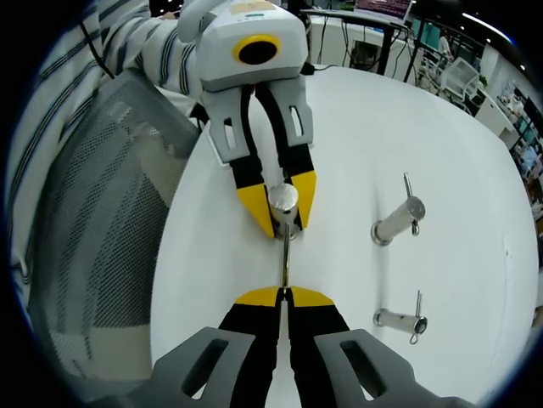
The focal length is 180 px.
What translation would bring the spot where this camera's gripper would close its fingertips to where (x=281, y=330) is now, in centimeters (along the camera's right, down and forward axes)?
(-0.2, 4.5, 0.7)

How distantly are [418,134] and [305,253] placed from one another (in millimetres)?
286

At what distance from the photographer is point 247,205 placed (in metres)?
0.132

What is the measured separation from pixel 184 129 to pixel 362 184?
0.260 metres

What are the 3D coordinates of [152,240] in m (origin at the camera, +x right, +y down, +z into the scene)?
(-0.173, 0.043, 0.199)

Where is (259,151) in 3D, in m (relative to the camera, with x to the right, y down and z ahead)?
(-0.025, -0.071, 0.218)

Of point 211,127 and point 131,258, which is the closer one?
point 211,127

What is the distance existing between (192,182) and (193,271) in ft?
0.357

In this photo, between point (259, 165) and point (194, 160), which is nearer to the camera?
point (259, 165)

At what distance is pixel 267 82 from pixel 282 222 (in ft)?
0.367

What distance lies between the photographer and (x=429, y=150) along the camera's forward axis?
210 mm

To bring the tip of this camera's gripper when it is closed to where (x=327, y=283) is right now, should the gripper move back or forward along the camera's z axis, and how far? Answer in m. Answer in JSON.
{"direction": "forward", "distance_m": 0.023}

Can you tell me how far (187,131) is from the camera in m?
0.233

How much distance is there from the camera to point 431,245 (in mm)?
151

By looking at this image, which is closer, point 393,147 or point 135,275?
point 135,275

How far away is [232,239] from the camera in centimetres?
17.2

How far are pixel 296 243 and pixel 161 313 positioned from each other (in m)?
0.166

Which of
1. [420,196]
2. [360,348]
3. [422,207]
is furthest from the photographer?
[420,196]

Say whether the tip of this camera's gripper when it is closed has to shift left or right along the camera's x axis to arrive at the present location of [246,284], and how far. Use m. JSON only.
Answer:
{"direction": "left", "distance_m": 0.034}

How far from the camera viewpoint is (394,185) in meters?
0.186

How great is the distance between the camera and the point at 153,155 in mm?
199

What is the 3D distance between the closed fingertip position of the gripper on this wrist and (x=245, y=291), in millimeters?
44

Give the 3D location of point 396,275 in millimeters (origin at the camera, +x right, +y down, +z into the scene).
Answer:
(117, 67, 144)

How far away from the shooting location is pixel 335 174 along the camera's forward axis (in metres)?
0.196

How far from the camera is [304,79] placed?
120 mm

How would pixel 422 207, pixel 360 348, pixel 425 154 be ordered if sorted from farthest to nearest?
pixel 425 154 > pixel 422 207 > pixel 360 348

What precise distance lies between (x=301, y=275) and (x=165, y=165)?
0.231 meters
